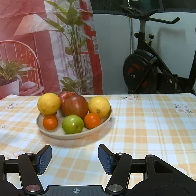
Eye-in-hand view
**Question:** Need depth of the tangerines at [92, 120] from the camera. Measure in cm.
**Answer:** 30.4 cm

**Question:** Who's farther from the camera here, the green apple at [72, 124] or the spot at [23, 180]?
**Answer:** the green apple at [72, 124]

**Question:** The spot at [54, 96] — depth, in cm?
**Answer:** 33.3 cm

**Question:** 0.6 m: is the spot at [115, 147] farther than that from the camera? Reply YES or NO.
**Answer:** NO

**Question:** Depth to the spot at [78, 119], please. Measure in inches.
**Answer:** 11.3 in

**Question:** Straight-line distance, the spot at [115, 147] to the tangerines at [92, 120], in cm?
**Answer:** 7.9 cm

